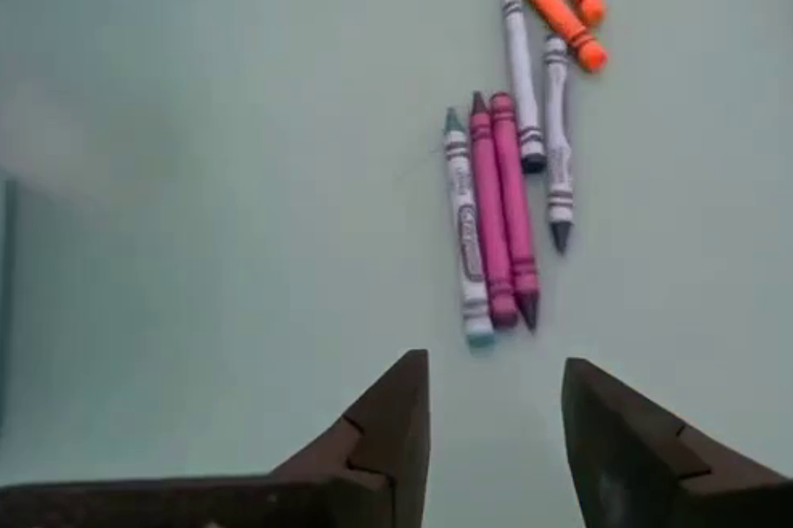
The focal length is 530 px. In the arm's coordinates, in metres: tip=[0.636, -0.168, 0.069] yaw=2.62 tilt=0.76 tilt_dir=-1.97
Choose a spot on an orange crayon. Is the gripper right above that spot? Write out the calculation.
Orange crayon: pixel (592, 50)
Where the gripper would land: (507, 423)
Error right in the picture ≈ 0.035 m
Error up in the picture ≈ 0.125 m
Picture right, in the arm's axes = (cos(yaw), sin(yaw)) = (cos(2.62), sin(2.62)) = (-0.867, 0.498)
Picture up, in the arm's axes = (-sin(yaw), cos(yaw)) = (-0.498, -0.867)
Move = error right × picture right + error up × picture up = 0.035 × (-0.867, 0.498) + 0.125 × (-0.498, -0.867) = (-0.093, -0.091) m
New position = tip + move = (0.636, -0.168) + (-0.093, -0.091) = (0.543, -0.259) m
Length of the move = √((-0.093)² + (-0.091)²) = 0.130 m
Lined up (within 0.02 m)? 0.130 ≥ 0.02, so no
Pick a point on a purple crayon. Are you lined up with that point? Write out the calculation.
Purple crayon: pixel (502, 107)
Where the gripper would land: (507, 423)
Error right in the picture ≈ 0.003 m
Error up in the picture ≈ 0.107 m
Picture right, in the arm's axes = (cos(yaw), sin(yaw)) = (cos(2.62), sin(2.62)) = (-0.867, 0.498)
Picture up, in the arm's axes = (-sin(yaw), cos(yaw)) = (-0.498, -0.867)
Move = error right × picture right + error up × picture up = 0.003 × (-0.867, 0.498) + 0.107 × (-0.498, -0.867) = (-0.056, -0.091) m
New position = tip + move = (0.636, -0.168) + (-0.056, -0.091) = (0.580, -0.259) m
Length of the move = √((-0.056)² + (-0.091)²) = 0.107 m
Lined up (within 0.02 m)? 0.107 ≥ 0.02, so no
